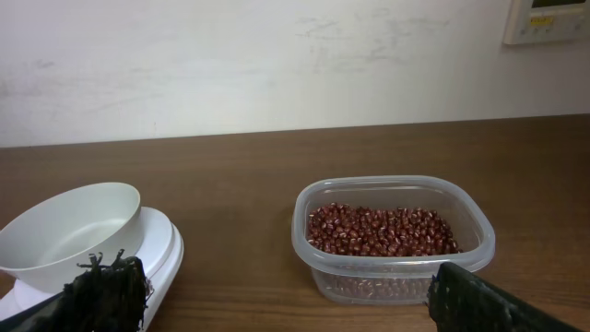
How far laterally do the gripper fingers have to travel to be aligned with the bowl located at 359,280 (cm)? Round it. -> Around 5 cm to the right.
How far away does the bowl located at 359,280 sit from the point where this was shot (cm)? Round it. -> That's 24 cm.
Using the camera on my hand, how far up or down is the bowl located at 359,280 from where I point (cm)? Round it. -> Offset is 11 cm down.
